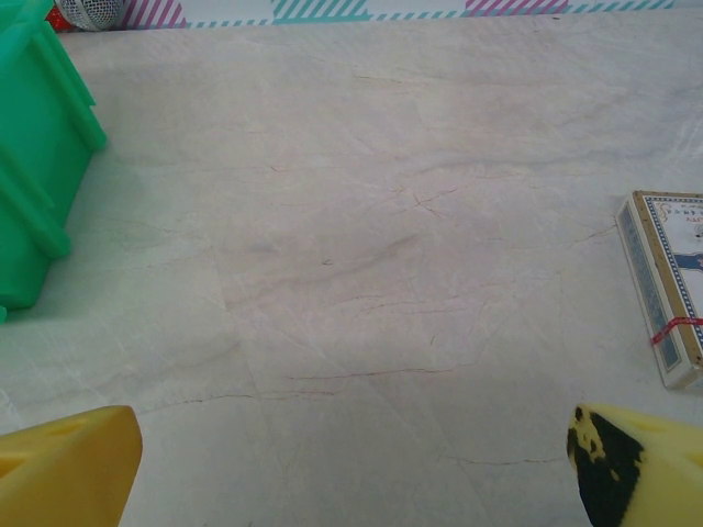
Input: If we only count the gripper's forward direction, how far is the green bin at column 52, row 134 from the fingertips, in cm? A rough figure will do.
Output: 17
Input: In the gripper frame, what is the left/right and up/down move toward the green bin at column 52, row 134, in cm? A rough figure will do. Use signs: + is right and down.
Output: [-16, -3]
